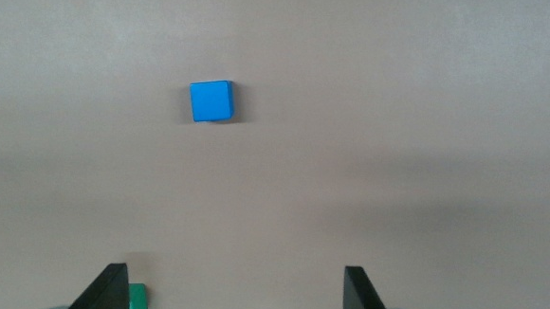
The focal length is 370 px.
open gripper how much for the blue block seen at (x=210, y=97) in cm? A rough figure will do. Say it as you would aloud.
five centimetres

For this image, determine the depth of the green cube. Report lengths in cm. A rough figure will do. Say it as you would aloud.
fifty-five centimetres

